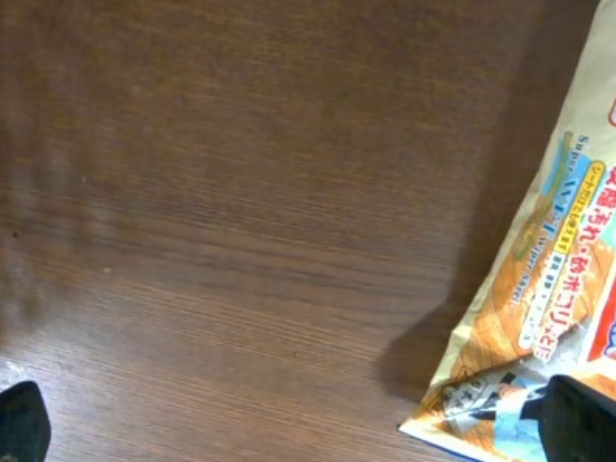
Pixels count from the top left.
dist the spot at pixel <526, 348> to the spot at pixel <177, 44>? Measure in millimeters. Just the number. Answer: 201
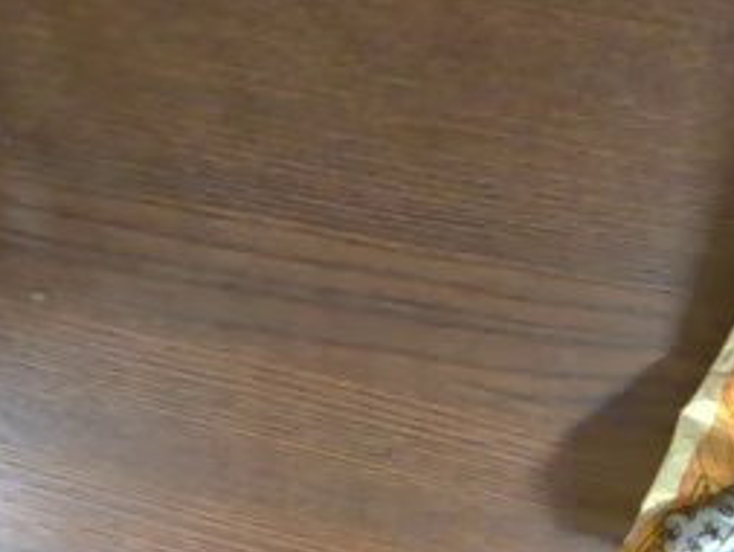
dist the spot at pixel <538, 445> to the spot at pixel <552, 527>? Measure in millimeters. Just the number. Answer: 24
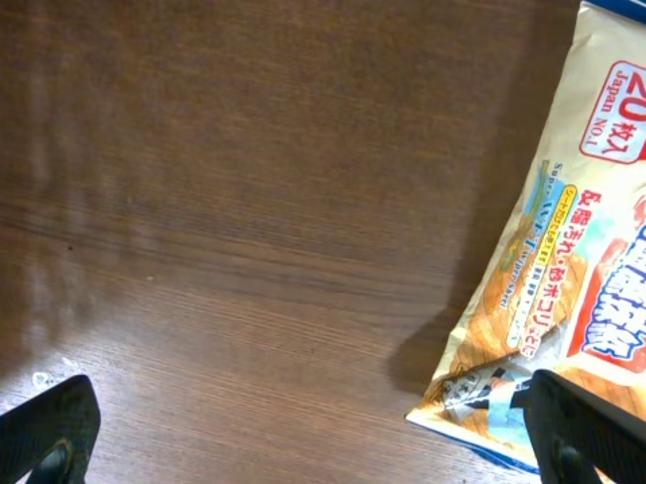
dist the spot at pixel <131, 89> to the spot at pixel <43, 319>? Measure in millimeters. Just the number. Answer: 153
